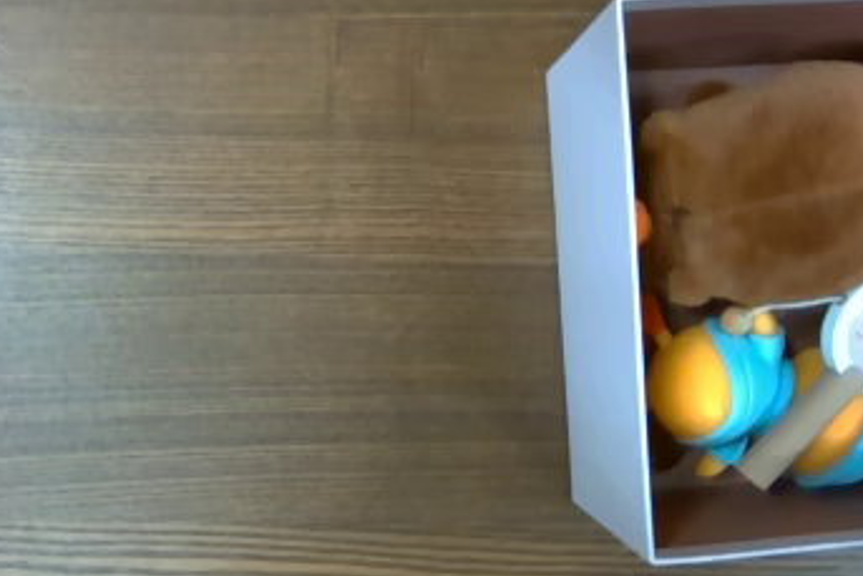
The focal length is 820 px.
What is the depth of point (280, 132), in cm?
35.1
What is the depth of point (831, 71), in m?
0.287
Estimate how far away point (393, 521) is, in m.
0.361
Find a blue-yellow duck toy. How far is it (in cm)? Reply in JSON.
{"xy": [728, 383], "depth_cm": 31.5}
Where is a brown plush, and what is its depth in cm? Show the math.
Location: (778, 164)
Edges: (773, 75), (786, 301)
Apparent size = sqrt((786 - 773)**2 + (301 - 75)**2) = 226 px
Real size ~ 8.2 cm
Depth = focal length * real size / apparent size = 820 * 8.2 / 226 = 29.8 cm
